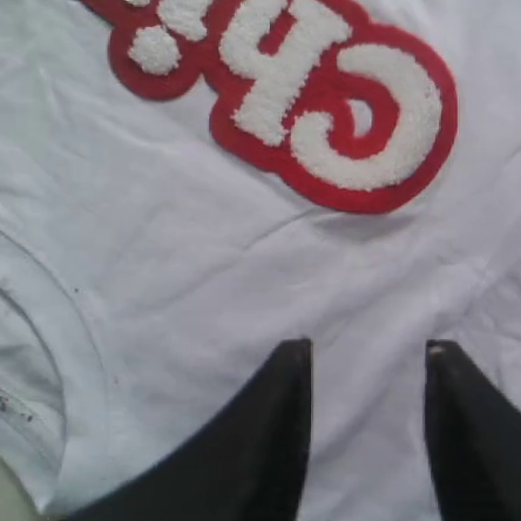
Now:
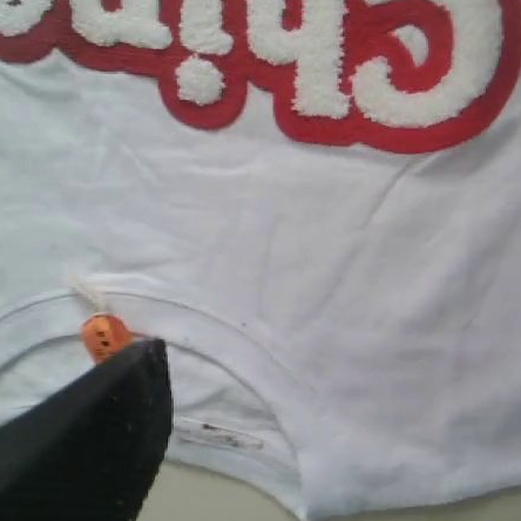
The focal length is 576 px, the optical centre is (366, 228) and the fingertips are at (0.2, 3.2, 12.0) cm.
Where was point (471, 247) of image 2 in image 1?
[330, 304]
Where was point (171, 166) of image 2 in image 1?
[84, 110]
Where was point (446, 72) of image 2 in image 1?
[377, 152]
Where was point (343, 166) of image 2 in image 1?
[252, 186]
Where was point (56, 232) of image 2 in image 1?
out of view
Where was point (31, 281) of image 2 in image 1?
out of view
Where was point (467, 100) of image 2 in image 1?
[383, 183]
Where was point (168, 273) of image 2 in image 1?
[22, 209]
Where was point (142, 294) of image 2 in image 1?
out of view
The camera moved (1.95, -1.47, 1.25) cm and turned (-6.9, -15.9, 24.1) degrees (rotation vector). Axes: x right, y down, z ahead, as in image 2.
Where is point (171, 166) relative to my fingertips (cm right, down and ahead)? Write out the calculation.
In image 1: (84, 110)
Lens distortion: small
Without the rotation = (84, 110) rotated by (6.9, 15.9, -24.1) degrees = (221, 138)
Disparity in x = 221 - 171 = 50 px
Pixels from centre = 221 - 366 = -145 px
Depth = (focal length * move right - pixels from centre * move ahead) / disparity = (576 * 1.95 - (-145) * 1.25) / 50 = (1123.2 - (-181.25)) / 50 = 1304.45 / 50 = 26.1 cm
Right of the camera = (x - centre x) * depth / focal length = (171 - 366) * 26.1 / 576 = -8.8 cm
Down from the camera = (y - centre y) * depth / focal length = (166 - 228) * 26.1 / 576 = -2.8 cm
From the fingertips = (right, down, depth) - fingertips = (-8.8, -2.8, 26.1) - (0.2, 3.2, 12.0) = (-9.0, -6.0, 14.1) cm
Between the fingers? no
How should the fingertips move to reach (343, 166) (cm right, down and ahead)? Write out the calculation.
In image 1: (252, 186)
Lens distortion: small
Without the rotation = (252, 186) rotated by (6.9, 15.9, -24.1) degrees = (387, 136)
Disparity in x = 387 - 343 = 44 px
Pixels from centre = 387 - 366 = 21 px
Depth = (focal length * move right - pixels from centre * move ahead) / disparity = (576 * 1.95 - 21 * 1.25) / 44 = (1123.2 - 26.25) / 44 = 1096.95 / 44 = 24.9 cm
Right of the camera = (x - centre x) * depth / focal length = (343 - 366) * 24.9 / 576 = -1.0 cm
Down from the camera = (y - centre y) * depth / focal length = (166 - 228) * 24.9 / 576 = -2.7 cm
From the fingertips = (right, down, depth) - fingertips = (-1.0, -2.7, 24.9) - (0.2, 3.2, 12.0) = (-1.2, -5.9, 12.9) cm
Between the fingers? no
